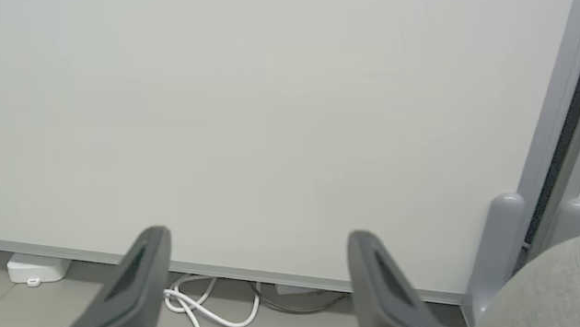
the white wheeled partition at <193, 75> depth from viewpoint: 0.562 metres.
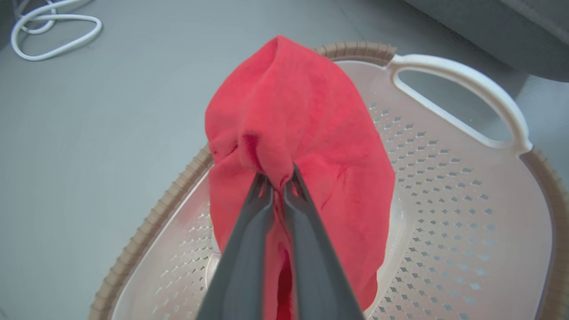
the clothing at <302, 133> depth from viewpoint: 0.103 metres.
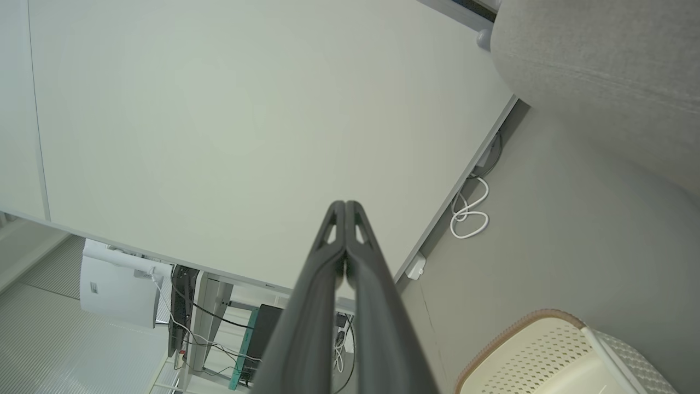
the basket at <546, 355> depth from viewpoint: 0.419 metres.
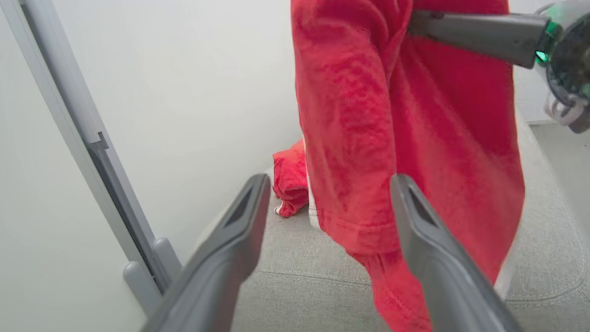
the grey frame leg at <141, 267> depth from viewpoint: 0.708 metres.
